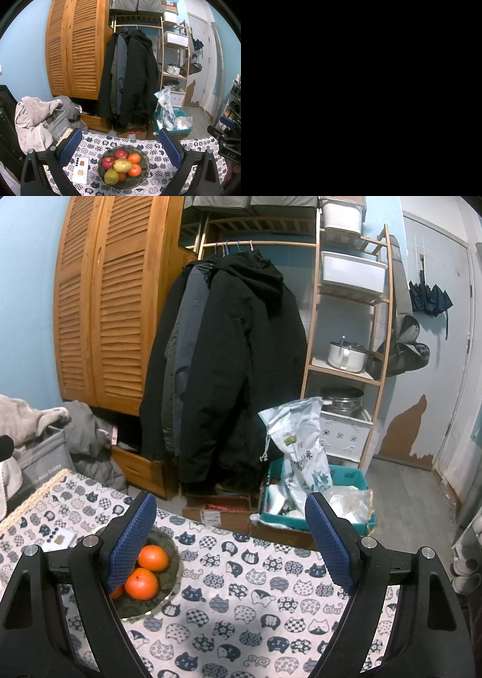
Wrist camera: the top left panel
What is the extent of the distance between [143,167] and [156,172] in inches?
2.85

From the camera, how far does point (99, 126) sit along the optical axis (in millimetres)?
1004

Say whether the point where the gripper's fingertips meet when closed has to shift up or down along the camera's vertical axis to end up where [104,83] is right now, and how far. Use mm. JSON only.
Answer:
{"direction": "up", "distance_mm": 172}

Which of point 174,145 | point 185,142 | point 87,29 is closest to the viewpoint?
point 174,145

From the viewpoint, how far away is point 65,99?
802 millimetres

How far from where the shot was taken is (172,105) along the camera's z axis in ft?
2.82

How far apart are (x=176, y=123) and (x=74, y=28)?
4.074 feet

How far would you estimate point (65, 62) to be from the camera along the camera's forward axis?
0.73 meters

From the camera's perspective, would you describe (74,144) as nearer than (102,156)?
Yes

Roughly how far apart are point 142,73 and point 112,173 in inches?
24.71

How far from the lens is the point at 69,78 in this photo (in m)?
0.82

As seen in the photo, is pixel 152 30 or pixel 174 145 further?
pixel 152 30

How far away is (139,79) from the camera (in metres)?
0.63

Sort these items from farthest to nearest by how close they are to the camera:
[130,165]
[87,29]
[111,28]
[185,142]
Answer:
[111,28]
[87,29]
[185,142]
[130,165]

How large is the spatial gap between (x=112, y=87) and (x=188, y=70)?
770mm

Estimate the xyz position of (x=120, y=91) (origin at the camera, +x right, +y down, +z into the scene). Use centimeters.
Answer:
(0.8, -7.4, 67.8)

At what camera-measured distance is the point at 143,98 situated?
76.1 centimetres

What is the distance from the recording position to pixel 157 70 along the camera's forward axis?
0.84 m

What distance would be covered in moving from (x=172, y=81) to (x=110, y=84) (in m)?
0.74

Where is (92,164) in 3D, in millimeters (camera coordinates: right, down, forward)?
(-143, 333, 389)

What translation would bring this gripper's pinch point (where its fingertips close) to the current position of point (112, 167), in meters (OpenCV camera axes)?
(-0.034, 0.256, 0.207)

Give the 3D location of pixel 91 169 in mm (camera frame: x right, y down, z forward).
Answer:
(-146, 345, 366)

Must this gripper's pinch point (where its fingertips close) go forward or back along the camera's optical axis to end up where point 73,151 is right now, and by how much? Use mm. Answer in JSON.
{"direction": "back", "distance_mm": 48}

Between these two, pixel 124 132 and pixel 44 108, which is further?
pixel 124 132

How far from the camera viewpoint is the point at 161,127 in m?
0.69

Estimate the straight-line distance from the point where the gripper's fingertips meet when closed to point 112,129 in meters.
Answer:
1.01

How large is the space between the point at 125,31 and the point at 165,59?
61.5cm
